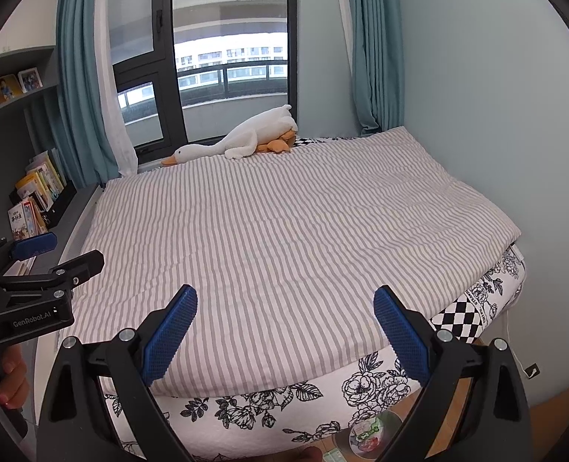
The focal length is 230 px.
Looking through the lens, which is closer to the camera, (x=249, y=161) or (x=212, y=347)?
(x=212, y=347)

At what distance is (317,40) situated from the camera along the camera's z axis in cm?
105.7

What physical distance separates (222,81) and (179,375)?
148.1 centimetres

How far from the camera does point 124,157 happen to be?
3.522ft

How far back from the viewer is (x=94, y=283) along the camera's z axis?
1.851 feet

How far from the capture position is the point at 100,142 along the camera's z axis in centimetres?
91.1

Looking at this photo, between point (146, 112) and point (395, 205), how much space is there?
1.486m

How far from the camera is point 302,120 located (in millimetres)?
1423

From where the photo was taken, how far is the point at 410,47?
914 mm

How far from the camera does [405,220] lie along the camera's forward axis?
0.811m

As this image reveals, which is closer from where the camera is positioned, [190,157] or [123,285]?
[123,285]

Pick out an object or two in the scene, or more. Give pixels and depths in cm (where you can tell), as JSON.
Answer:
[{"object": "small pale green packet", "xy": [336, 459]}, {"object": "pale wall", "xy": [491, 116]}, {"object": "black-and-white checked strip", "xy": [461, 317], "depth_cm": 51.2}]

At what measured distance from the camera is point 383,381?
421mm

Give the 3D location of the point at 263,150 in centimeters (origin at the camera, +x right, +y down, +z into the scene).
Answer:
(-11.5, -44.4, 122.1)

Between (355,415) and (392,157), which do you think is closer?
(355,415)

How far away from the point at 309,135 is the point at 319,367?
143.1 cm

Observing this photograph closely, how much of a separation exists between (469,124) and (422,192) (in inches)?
19.06

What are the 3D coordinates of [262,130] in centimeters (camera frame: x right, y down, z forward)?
(-11.9, -54.6, 116.4)
